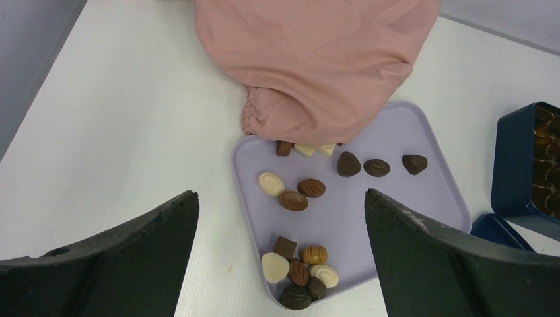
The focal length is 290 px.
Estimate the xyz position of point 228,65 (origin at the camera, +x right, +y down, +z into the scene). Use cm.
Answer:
(-7.1, -11.8, 35.7)

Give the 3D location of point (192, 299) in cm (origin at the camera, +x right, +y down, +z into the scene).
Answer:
(-10.4, 15.8, 31.9)

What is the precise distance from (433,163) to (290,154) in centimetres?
22.3

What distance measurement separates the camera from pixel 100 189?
33.3 centimetres

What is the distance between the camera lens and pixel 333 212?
0.377 meters

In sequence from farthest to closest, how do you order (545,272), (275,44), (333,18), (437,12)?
(437,12) → (333,18) → (275,44) → (545,272)

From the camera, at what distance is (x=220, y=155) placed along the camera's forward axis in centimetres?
37.2

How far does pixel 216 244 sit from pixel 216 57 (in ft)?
0.753

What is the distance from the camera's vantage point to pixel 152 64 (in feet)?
1.279

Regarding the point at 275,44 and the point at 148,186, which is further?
the point at 275,44

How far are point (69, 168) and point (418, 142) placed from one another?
0.471 m

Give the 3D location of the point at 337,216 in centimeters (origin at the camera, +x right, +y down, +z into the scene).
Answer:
(7.0, 7.6, 37.7)

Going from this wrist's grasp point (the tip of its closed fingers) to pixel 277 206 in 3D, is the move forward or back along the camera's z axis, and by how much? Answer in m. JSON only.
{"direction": "forward", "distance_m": 0.216}

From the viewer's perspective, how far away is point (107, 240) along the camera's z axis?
84 millimetres

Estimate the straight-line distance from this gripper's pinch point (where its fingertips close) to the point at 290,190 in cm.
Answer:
22.5

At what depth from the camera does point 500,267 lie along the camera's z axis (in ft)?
0.183

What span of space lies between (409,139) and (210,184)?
29.9 centimetres

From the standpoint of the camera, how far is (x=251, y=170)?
37.2cm

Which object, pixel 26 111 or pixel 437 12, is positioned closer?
pixel 26 111

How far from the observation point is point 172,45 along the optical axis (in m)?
0.404

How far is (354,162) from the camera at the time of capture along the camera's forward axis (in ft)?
1.256

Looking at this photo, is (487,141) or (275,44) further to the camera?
(487,141)

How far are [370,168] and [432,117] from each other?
0.513ft

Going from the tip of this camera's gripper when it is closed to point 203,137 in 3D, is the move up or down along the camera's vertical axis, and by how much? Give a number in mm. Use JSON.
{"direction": "up", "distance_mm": 47}

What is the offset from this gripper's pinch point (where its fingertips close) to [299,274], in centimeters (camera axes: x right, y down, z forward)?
(1.9, 11.5, 18.2)

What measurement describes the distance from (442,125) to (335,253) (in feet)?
0.897

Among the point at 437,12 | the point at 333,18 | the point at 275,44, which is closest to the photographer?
the point at 275,44
